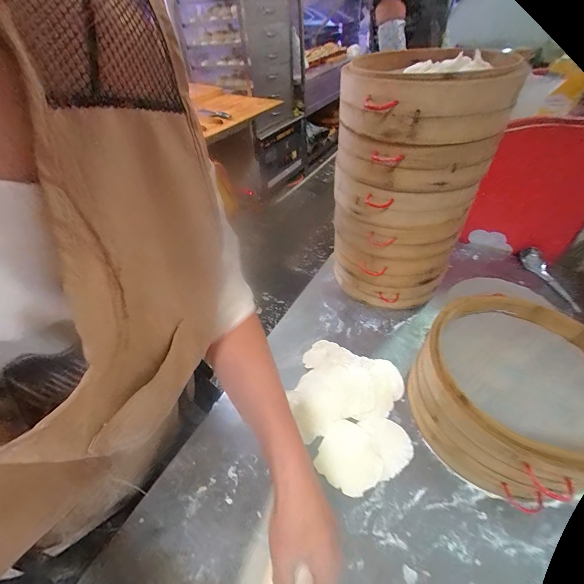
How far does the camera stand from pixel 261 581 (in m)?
0.32

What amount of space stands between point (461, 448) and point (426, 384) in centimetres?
7.6

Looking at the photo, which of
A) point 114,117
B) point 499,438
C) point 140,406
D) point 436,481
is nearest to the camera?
point 114,117

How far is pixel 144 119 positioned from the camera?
17.0cm

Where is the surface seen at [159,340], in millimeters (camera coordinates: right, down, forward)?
(-95, 35, 214)

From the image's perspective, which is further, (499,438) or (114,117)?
(499,438)

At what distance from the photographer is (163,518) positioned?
0.36m

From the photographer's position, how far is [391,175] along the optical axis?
1.300 ft

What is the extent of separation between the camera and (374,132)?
1.227 feet

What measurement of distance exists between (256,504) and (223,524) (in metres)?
0.04

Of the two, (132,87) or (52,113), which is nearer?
(52,113)

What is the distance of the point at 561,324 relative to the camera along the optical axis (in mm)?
381

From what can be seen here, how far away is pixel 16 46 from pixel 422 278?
0.53 m

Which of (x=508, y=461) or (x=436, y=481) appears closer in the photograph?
(x=508, y=461)

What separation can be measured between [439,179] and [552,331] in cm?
24.6

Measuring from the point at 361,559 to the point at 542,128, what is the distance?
69.1 cm

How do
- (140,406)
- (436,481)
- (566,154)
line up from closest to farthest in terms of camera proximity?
(140,406)
(436,481)
(566,154)

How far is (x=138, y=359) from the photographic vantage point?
0.20 meters

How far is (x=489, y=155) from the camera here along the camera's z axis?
36.4cm

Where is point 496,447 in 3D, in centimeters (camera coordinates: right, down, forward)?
(20.2, 15.4, 29.5)

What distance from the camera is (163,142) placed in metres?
0.18

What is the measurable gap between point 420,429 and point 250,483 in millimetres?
235

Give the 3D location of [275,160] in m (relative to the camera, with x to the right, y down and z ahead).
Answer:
(-0.146, -1.137, 2.586)
